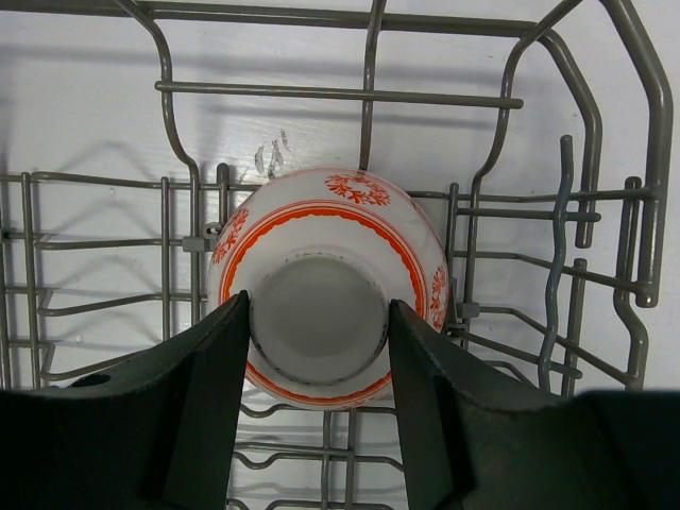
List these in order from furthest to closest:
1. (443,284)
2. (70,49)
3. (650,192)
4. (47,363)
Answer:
1. (47,363)
2. (70,49)
3. (443,284)
4. (650,192)

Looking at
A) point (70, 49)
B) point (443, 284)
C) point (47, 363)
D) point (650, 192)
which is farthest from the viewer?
point (47, 363)

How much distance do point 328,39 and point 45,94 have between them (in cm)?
14.3

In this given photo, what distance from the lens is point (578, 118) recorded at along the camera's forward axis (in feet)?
0.696

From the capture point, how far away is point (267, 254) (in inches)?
5.78

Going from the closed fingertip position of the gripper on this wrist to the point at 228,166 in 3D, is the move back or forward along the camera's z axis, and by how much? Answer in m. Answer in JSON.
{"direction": "forward", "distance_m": 0.062}

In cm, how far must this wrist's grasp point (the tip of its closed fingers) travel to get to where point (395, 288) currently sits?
2.7

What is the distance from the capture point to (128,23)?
0.200 metres

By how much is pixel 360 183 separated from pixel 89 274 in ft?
0.506

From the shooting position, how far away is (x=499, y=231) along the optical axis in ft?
0.717

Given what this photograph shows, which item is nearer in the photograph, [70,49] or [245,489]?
[70,49]

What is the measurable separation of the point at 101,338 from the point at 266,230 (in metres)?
0.135

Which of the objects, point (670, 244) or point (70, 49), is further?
point (670, 244)

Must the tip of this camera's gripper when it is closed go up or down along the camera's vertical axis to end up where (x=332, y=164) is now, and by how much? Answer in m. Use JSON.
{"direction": "up", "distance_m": 0.065}

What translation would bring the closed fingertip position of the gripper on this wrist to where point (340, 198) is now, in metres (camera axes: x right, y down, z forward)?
(0.007, -0.040, 0.003)

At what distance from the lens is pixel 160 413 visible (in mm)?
74

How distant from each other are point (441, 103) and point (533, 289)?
4.34 inches

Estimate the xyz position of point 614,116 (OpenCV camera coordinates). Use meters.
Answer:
(0.143, -0.073, 0.212)

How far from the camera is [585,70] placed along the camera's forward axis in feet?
0.684

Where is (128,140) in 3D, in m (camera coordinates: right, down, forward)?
(-0.106, -0.059, 0.208)

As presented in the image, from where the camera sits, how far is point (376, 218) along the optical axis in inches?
5.93

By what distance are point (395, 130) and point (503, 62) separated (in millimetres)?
63

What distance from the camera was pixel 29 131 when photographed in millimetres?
206

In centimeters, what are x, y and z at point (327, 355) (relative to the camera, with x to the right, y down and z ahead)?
(-0.4, 3.4, 14.5)

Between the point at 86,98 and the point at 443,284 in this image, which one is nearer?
the point at 443,284

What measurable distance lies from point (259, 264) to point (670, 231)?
0.721ft

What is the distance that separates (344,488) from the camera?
0.235 metres
